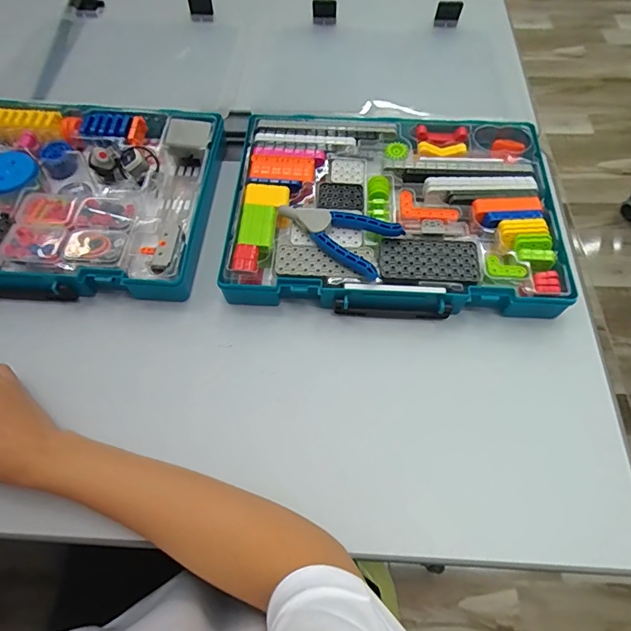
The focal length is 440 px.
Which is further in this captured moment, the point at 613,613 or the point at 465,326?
the point at 613,613

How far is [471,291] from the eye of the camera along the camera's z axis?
17.23 inches

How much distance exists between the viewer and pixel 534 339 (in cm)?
45.5

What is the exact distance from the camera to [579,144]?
147.5 centimetres

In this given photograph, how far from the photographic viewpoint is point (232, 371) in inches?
17.94

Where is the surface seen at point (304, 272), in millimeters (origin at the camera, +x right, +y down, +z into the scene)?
(-12, -44, 451)

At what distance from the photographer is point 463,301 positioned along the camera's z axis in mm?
443

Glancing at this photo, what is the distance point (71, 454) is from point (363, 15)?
0.761m

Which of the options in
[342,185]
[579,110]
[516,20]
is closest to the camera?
[342,185]

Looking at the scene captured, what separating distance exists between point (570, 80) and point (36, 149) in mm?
1772

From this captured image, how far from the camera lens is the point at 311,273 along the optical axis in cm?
45.1

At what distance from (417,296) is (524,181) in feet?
0.665

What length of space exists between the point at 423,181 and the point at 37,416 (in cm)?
46.0

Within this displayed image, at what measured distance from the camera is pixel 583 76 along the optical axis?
1.608 meters

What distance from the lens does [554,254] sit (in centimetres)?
46.0

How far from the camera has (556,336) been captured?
453 millimetres

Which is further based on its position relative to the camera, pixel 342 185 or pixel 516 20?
pixel 516 20

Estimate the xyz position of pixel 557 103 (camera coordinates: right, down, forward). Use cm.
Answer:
(83.8, -73.5, 151.2)

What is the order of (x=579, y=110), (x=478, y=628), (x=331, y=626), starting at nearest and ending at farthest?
1. (x=331, y=626)
2. (x=478, y=628)
3. (x=579, y=110)

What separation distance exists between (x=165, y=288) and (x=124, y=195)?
15.7 centimetres

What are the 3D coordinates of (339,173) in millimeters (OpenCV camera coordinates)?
(29, -168, 515)

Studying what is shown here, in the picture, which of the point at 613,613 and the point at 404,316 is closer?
the point at 404,316

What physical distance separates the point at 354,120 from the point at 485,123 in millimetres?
166
